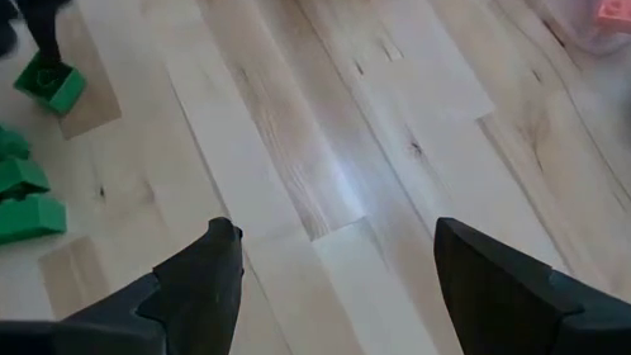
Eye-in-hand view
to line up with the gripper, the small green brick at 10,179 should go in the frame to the right.
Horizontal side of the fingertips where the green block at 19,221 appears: left
